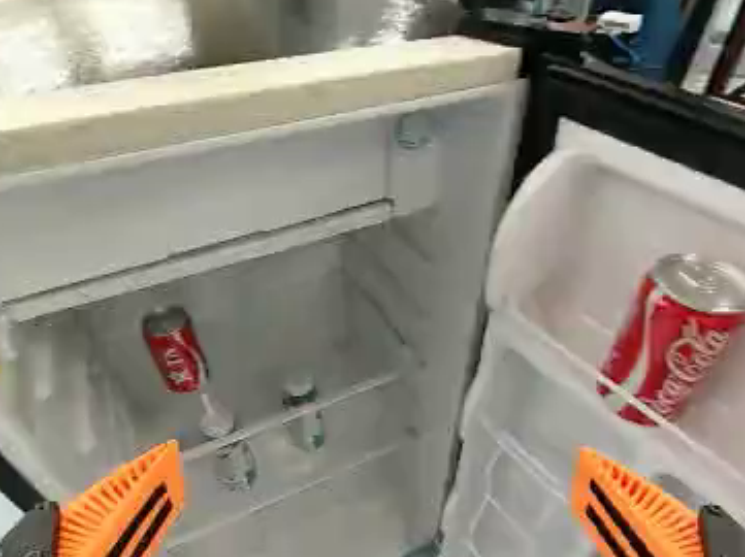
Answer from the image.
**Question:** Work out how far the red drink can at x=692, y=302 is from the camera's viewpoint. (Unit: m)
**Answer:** ~0.269 m

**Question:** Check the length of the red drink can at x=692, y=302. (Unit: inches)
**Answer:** ~4.3 in

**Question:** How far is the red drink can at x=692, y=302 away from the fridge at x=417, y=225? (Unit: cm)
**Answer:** ~32.6 cm

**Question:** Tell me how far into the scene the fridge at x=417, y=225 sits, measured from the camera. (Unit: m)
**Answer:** ~0.545 m

